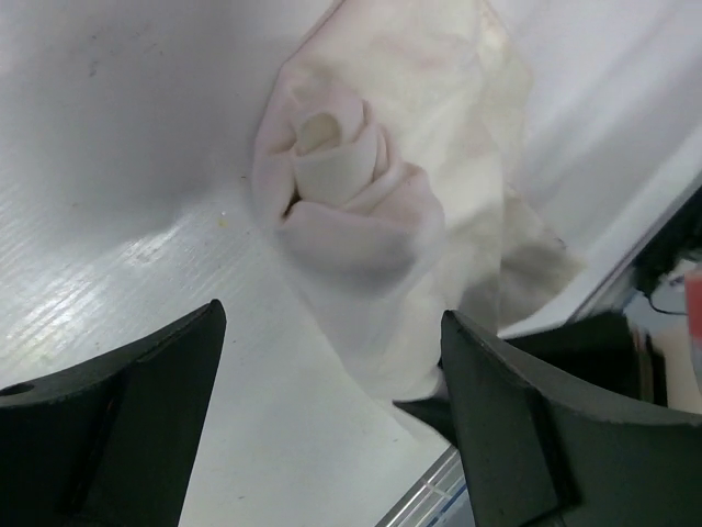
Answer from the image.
**Question:** depth from camera for point (473,70)
Tell me briefly.
**Answer:** It's 0.222 m away.

**Question:** How far from point (406,93) is point (283,82)? Tell me briefly.
**Answer:** Looks like 0.063 m.

**Question:** Depth of point (406,93) from the viewer? Tell me briefly.
**Answer:** Estimated at 0.206 m.

**Question:** Report the depth value at point (372,90). Tell me briefly.
**Answer:** 0.198 m from the camera.

**Question:** Please tell me the depth of point (504,116) as seen from the camera. Tell me briefly.
**Answer:** 0.256 m, roughly.

**Question:** Point (227,365) is how far from the camera? Tell me briefly.
**Answer:** Around 0.223 m.

**Question:** Work out how far point (283,82) is from the camera's viewpoint. Tell me briefly.
**Answer:** Close to 0.176 m.

**Question:** How much distance separates the camera from point (394,78)? Tell me briefly.
**Answer:** 0.202 m, roughly.

